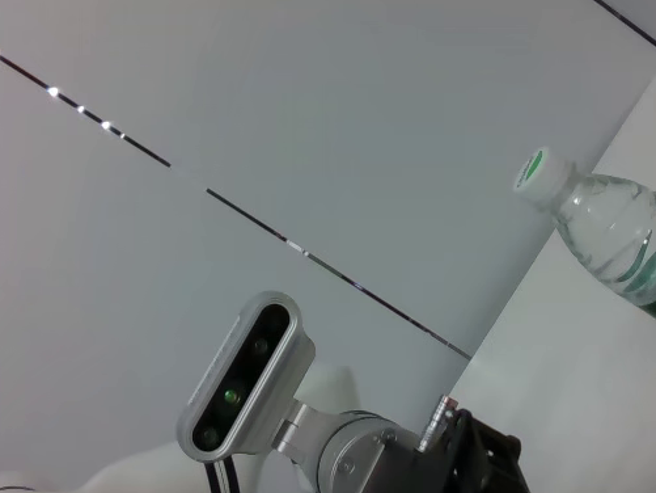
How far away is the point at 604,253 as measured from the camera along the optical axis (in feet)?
1.41

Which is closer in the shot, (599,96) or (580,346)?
(580,346)

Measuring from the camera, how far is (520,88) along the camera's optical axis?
0.86 meters

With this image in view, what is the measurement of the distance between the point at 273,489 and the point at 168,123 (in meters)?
0.41

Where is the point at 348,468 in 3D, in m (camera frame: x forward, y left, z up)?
(0.389, -0.010, -0.108)

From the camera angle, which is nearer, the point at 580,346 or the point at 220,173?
the point at 580,346

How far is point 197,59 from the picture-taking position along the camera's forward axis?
2.736ft

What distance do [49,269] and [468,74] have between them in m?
0.49

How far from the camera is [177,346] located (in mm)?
867

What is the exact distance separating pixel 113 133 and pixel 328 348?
1.058 feet

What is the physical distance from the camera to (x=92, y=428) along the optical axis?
0.87 metres

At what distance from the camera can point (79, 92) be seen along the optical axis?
830mm

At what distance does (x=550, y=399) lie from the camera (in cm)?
65.5

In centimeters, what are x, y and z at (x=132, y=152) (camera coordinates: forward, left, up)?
(84.1, 20.3, 9.8)

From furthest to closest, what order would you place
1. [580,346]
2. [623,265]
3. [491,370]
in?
[491,370] → [580,346] → [623,265]

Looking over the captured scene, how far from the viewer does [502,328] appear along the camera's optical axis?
83.4 cm

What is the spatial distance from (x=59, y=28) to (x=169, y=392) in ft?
1.29

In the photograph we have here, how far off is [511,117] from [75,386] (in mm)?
551

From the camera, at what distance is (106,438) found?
87.1 centimetres

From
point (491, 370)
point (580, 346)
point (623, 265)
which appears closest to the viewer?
point (623, 265)

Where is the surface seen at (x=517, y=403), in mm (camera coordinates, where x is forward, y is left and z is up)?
(704, -170, -140)

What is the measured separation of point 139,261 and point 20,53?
9.43 inches

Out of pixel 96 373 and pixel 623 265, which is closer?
pixel 623 265
